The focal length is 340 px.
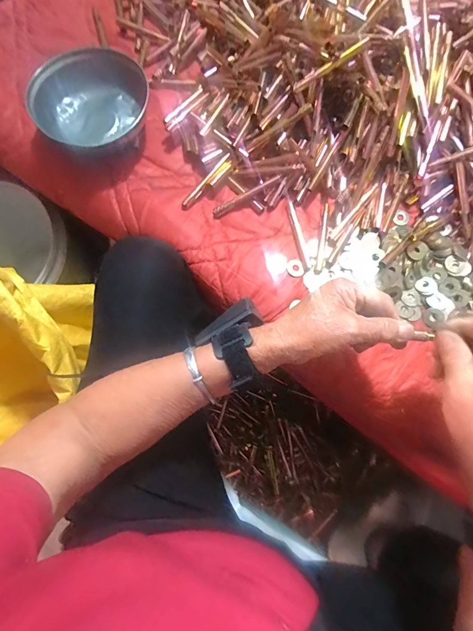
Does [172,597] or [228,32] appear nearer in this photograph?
[172,597]

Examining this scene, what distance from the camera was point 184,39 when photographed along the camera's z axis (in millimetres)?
451

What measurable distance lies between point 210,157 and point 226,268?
0.145 meters

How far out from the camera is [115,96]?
0.449 meters

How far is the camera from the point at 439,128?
1.311 feet

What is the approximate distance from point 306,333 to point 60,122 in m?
0.414

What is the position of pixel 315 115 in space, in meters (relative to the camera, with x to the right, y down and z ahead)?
(0.095, -0.240, 0.407)

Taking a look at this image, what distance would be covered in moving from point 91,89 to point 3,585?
0.521m

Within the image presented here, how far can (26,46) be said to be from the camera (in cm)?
48.4

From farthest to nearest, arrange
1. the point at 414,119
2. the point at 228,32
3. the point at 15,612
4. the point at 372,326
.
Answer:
the point at 228,32 > the point at 414,119 > the point at 372,326 > the point at 15,612

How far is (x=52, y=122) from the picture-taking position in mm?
428

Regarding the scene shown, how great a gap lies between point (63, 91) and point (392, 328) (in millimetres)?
486

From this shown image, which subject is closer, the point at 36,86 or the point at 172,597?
the point at 172,597

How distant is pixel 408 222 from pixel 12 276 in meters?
0.506

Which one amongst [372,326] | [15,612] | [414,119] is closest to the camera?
[15,612]

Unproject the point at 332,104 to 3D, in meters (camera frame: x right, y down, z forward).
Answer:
(0.120, -0.263, 0.424)

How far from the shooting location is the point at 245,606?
10.97 inches

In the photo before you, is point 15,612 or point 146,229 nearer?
point 15,612

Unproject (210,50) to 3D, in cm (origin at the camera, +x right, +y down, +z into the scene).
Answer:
(-3.4, -35.0, 45.0)

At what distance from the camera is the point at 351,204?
0.417m

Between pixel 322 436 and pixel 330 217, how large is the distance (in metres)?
0.496

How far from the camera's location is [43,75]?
1.376ft

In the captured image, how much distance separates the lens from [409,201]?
1.398 ft
